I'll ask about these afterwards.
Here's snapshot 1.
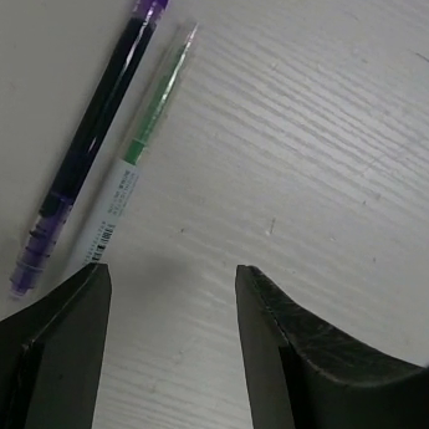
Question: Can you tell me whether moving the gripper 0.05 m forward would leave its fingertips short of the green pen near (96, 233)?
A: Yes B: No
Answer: B

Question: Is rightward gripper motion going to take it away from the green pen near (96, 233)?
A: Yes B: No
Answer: A

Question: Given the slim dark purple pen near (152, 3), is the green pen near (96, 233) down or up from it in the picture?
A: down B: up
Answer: A

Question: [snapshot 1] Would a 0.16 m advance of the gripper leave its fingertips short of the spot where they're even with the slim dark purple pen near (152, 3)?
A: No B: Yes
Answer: A

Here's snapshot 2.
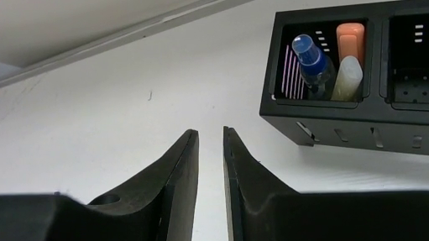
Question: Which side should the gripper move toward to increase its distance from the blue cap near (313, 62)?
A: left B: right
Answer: A

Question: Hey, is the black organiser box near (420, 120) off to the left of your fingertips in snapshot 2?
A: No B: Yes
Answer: A

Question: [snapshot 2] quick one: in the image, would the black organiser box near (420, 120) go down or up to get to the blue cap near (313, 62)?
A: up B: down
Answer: A

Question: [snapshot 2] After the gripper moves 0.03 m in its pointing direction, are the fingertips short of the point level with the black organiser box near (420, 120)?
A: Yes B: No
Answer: A

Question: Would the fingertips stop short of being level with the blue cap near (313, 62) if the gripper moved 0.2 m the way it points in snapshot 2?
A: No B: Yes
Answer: A

